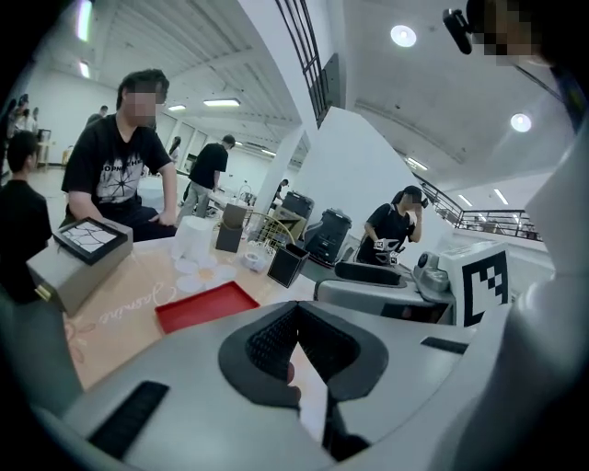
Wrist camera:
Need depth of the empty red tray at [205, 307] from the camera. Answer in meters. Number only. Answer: 0.24
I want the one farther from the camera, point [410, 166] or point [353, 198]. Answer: point [410, 166]
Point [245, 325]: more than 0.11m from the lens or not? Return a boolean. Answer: false
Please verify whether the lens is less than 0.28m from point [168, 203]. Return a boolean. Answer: false
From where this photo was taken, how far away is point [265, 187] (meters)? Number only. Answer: 2.58
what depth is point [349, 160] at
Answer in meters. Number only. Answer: 2.83
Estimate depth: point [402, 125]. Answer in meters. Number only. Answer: 2.93
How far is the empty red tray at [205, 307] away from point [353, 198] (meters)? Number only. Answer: 3.22
